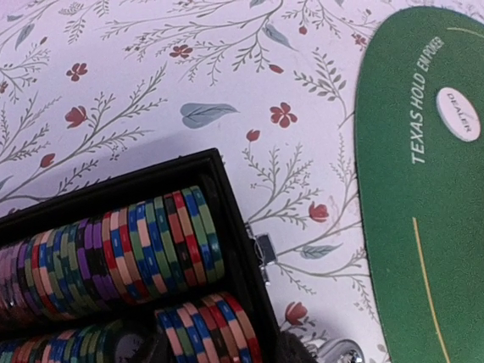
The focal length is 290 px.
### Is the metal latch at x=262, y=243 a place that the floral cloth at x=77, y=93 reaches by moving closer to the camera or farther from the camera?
Closer

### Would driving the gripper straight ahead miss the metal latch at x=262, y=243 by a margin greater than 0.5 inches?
Yes

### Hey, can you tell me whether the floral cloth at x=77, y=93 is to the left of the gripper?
Yes

